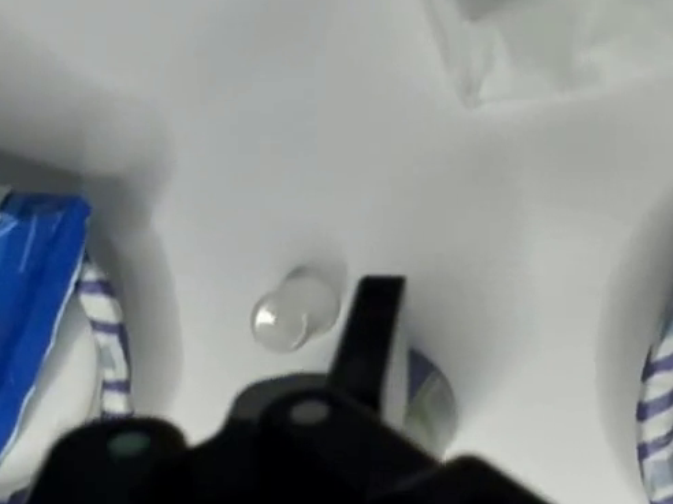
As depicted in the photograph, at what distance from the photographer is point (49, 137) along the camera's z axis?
1.333 ft

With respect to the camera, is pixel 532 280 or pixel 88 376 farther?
pixel 88 376

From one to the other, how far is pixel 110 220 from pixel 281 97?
3.29 inches

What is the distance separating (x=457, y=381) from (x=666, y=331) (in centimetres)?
8.0

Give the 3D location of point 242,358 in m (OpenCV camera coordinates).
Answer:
(-0.035, 0.041, 0.398)

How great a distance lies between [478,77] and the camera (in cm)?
35.9

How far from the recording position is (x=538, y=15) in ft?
1.147

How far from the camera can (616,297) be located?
0.357 meters

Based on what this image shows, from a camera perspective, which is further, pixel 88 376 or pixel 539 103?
pixel 88 376

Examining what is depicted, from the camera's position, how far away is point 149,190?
1.308 feet

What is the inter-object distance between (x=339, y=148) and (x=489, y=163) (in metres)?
0.056

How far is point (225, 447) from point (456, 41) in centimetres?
26.4

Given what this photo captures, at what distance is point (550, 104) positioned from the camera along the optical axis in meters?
0.353

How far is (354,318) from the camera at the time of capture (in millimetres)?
141

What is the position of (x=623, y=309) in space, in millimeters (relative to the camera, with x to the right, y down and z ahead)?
(104, 21, 357)

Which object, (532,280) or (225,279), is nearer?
(532,280)

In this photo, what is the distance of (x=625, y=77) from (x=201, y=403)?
204 mm

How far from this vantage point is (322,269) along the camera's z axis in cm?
38.5

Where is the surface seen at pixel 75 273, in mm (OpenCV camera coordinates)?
(-88, 7, 364)

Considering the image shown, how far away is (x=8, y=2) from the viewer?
1.321 feet

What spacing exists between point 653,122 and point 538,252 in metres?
0.063
